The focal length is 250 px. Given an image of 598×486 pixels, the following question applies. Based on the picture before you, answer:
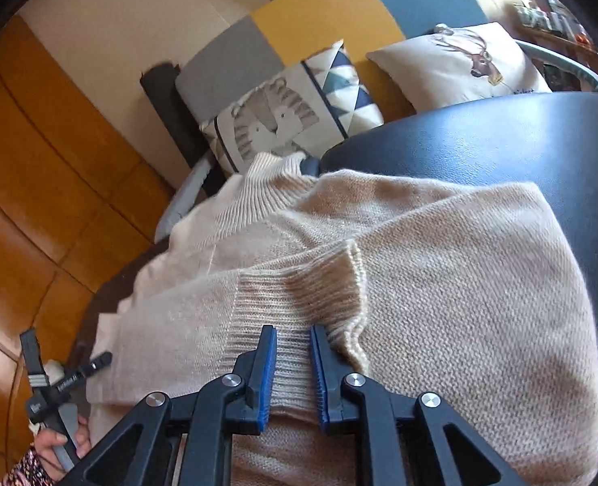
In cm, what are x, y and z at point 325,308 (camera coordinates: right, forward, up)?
(1.3, 11.5, -3.1)

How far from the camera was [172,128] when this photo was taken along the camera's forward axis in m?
0.83

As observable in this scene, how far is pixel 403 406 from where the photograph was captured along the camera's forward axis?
6.2 cm

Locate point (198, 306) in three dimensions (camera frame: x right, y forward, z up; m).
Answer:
(-0.073, 0.168, -0.046)

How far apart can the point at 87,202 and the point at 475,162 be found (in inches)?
47.03

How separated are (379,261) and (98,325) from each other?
1.358ft

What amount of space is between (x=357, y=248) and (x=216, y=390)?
0.308 feet

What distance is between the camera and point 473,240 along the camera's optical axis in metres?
0.10

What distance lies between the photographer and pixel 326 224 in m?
0.17

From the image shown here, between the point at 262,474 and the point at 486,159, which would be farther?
the point at 486,159

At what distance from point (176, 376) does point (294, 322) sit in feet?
0.32

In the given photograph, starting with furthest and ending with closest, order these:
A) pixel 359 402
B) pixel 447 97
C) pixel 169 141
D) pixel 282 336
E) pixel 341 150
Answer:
pixel 169 141 > pixel 447 97 > pixel 341 150 > pixel 282 336 > pixel 359 402

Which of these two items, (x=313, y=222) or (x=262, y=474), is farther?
(x=313, y=222)

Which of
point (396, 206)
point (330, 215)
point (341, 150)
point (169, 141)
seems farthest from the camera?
point (169, 141)

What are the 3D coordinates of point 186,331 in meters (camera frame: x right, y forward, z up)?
(-0.082, 0.160, -0.063)

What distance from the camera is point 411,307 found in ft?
0.32

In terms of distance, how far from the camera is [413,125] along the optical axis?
0.725ft

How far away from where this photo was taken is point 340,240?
0.471 ft

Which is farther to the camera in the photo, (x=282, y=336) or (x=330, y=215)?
(x=330, y=215)

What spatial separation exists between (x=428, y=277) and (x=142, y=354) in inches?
9.10

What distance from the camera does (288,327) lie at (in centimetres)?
12.1

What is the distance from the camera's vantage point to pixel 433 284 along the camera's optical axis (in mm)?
98

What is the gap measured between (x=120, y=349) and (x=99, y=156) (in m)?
1.12
